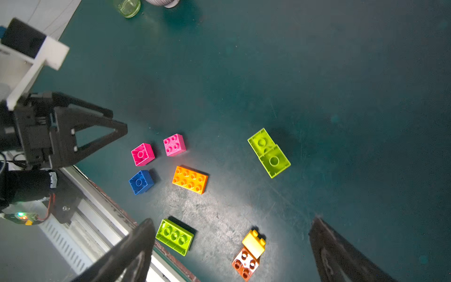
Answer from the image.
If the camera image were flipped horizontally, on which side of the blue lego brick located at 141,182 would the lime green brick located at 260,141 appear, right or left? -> left
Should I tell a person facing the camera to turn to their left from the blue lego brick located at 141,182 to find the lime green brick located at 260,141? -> yes
